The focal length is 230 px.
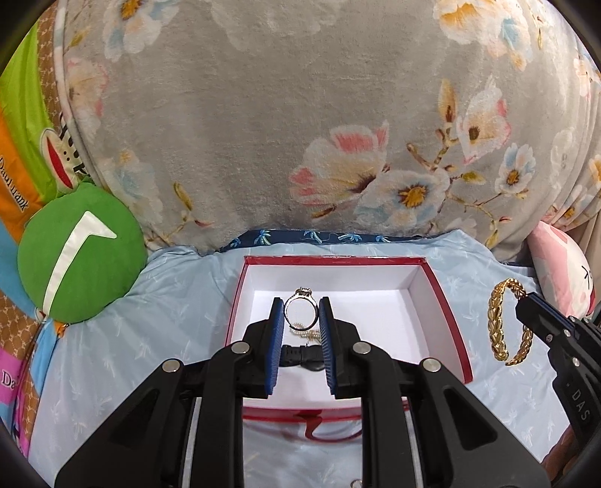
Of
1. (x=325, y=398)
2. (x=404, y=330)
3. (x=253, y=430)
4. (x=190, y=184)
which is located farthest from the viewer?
(x=190, y=184)

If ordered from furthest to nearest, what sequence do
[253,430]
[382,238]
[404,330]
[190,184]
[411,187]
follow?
[382,238] > [411,187] > [190,184] > [404,330] > [253,430]

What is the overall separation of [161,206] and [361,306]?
1.519 feet

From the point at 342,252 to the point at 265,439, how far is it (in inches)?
14.66

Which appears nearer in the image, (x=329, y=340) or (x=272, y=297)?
(x=329, y=340)

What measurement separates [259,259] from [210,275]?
0.455ft

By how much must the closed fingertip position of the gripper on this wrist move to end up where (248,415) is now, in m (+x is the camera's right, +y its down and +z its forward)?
(-0.072, 0.202, 0.118)

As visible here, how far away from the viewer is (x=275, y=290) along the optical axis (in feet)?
1.43

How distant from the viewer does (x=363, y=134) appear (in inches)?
13.52

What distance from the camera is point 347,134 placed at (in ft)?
1.13

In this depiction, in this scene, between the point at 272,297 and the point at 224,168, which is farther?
the point at 272,297

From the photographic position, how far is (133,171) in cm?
36.5

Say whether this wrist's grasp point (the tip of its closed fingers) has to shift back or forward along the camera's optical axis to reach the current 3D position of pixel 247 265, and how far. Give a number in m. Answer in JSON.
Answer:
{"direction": "forward", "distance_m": 0.252}

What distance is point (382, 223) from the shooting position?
509 mm

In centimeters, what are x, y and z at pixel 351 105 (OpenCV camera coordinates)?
(7.8, -21.3, 30.4)

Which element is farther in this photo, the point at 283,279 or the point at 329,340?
the point at 283,279

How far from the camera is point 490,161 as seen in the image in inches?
14.44

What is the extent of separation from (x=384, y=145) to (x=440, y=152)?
0.12 meters

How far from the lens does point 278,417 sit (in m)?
0.24

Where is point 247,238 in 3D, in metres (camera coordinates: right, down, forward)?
(-0.115, -0.012, 0.495)

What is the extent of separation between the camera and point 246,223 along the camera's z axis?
19.39 inches

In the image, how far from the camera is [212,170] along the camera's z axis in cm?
38.5

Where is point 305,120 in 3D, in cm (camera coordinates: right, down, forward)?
(0.8, -19.2, 32.5)

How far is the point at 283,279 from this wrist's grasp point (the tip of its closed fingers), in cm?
28.9

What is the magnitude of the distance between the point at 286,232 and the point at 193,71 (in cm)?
36.3

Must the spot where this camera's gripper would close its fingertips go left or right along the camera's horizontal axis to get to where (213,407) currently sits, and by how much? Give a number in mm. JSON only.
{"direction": "left", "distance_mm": 23}

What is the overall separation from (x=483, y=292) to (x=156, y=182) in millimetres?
779
